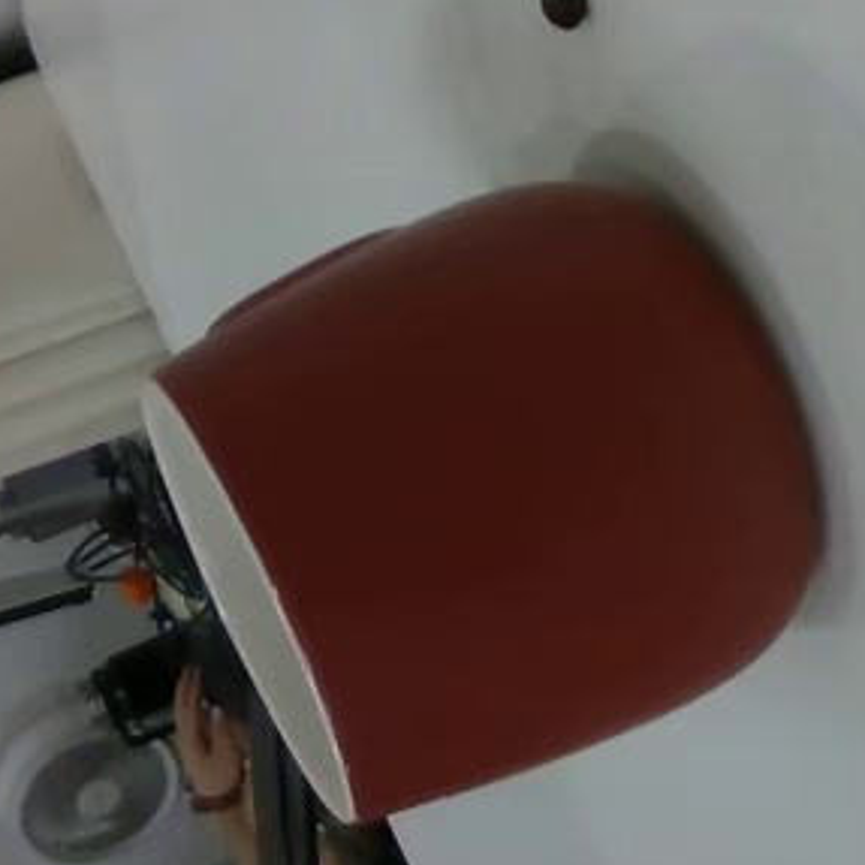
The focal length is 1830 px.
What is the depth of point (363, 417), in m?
0.27
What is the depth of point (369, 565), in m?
0.26
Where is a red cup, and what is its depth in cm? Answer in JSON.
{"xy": [489, 462], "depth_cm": 26.8}
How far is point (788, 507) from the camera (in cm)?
29.0
